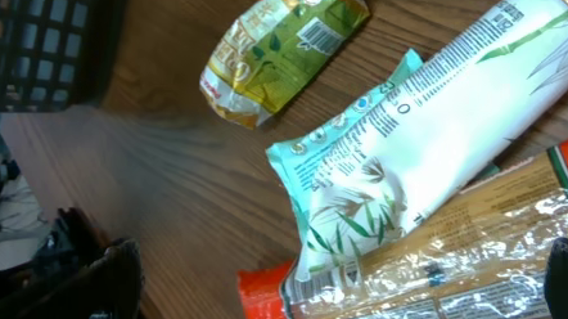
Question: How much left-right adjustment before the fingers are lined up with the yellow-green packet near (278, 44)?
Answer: 0.046 m left, roughly.

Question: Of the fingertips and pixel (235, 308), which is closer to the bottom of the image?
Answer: Pixel (235, 308) is closer to the bottom edge than the fingertips.

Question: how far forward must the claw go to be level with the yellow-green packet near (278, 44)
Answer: 0.209 m from the fingertips.

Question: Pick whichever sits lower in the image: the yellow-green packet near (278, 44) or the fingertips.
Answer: The fingertips are lower in the image.

